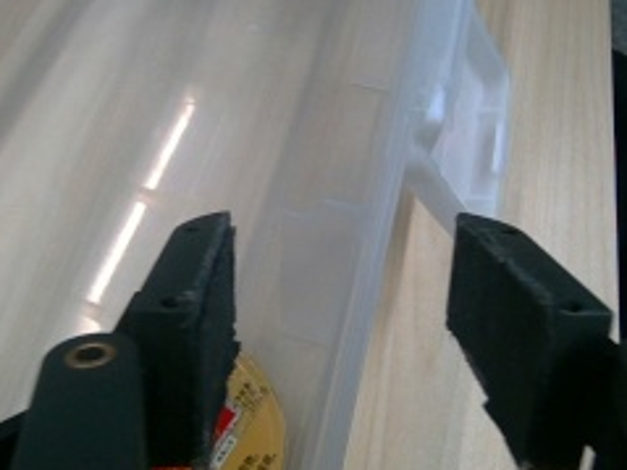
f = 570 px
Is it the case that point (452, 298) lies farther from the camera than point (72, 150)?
Nope.
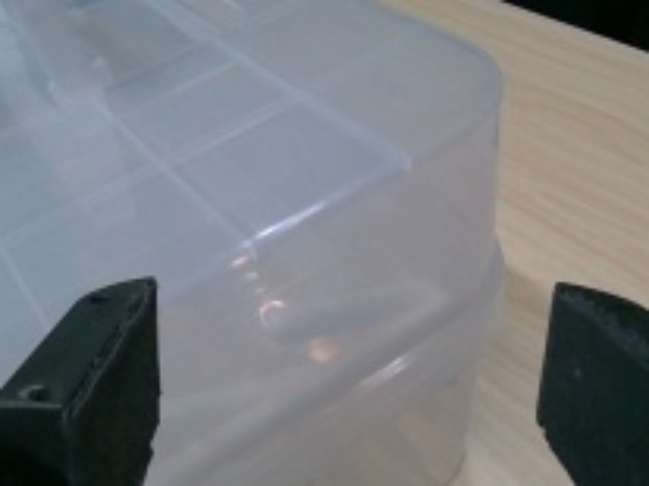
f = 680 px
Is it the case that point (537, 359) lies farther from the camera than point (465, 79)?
Yep.
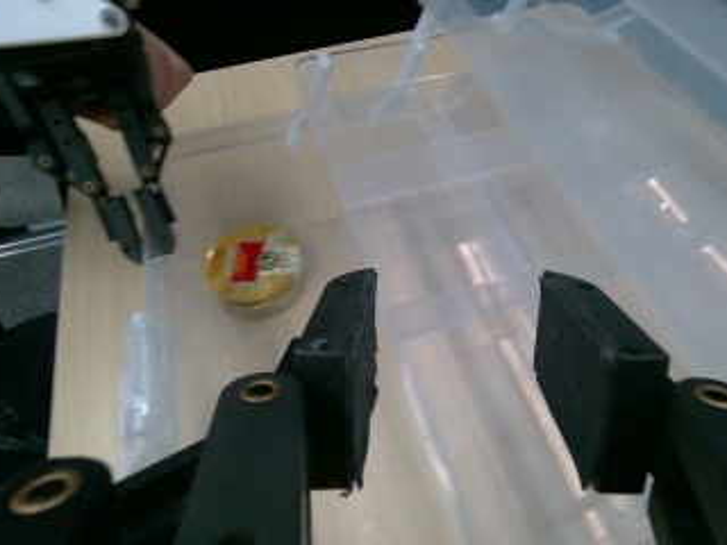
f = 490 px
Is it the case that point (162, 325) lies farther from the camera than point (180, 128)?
Nope.
